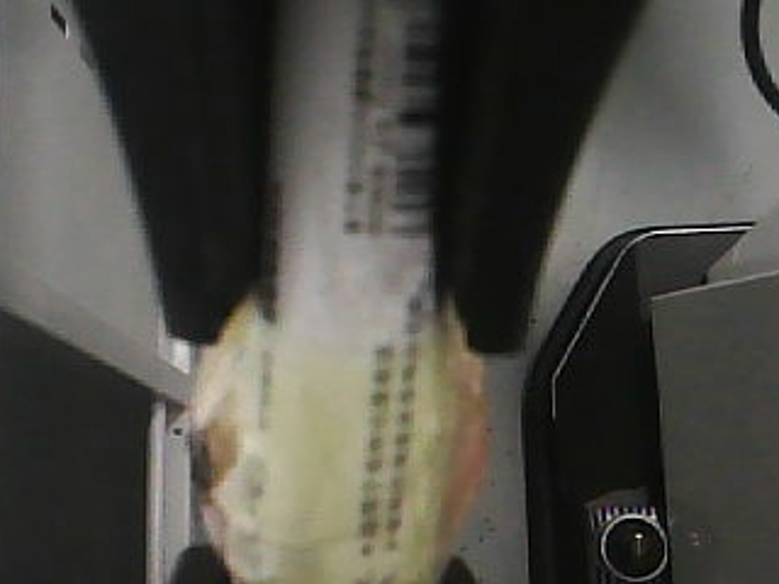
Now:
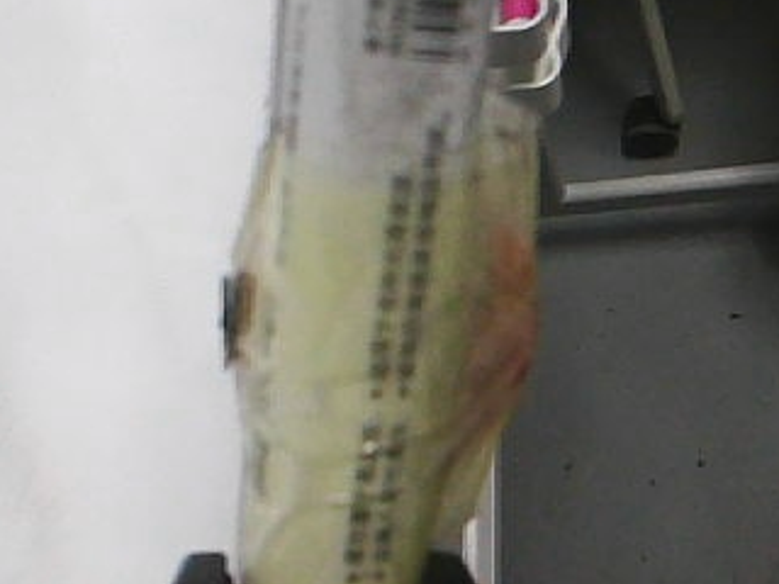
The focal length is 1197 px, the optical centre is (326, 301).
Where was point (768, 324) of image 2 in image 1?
hidden
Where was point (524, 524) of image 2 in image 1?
hidden
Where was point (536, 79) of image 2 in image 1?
out of view
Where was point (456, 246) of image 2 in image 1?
moved
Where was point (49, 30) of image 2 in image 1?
out of view
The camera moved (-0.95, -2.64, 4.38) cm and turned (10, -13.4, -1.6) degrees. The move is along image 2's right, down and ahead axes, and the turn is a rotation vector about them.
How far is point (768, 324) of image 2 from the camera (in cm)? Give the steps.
Match in image 1: hidden, so can't triangulate
Depth ~ 110.6 cm
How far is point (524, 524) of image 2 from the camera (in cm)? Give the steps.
Match in image 1: hidden, so can't triangulate
Depth ~ 110.2 cm
